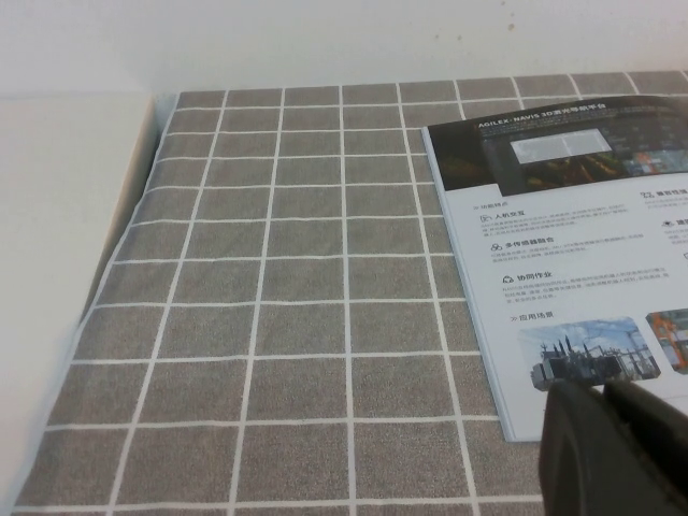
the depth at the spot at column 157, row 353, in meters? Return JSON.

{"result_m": 0.327}

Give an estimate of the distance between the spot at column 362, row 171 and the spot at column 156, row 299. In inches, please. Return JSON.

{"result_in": 6.9}

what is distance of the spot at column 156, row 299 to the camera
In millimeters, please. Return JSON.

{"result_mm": 357}

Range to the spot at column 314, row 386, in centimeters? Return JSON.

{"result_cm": 30.7}

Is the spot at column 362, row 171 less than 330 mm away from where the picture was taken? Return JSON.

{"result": false}

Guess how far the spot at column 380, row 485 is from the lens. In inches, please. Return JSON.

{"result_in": 10.5}

